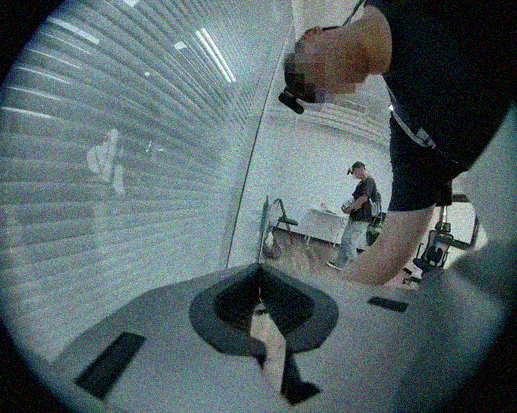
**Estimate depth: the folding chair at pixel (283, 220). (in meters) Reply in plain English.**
The folding chair at pixel (283, 220) lies at roughly 2.29 m from the camera.

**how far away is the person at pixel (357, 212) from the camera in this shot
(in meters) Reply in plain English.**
The range from the camera to the person at pixel (357, 212) is 1.40 m.

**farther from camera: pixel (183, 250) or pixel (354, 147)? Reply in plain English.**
Of pixel (183, 250) and pixel (354, 147), the one with the larger depth is pixel (354, 147).

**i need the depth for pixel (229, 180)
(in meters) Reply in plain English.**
The z-distance from the camera to pixel (229, 180) is 0.40 m.

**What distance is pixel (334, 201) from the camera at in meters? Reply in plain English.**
Pixel (334, 201) sits 2.58 m from the camera.

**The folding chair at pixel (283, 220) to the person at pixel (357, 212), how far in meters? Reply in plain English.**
From the folding chair at pixel (283, 220) to the person at pixel (357, 212) it is 1.26 m.

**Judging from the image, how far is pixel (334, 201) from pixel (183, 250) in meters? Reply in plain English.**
Straight-line distance, pixel (334, 201) to pixel (183, 250): 3.04 m.

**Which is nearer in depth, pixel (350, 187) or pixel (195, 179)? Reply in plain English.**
Out of pixel (350, 187) and pixel (195, 179), closest to the camera is pixel (195, 179).

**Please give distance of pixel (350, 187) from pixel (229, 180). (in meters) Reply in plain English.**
Straight-line distance, pixel (350, 187) to pixel (229, 180): 3.17 m.

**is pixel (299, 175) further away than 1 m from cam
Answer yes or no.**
yes

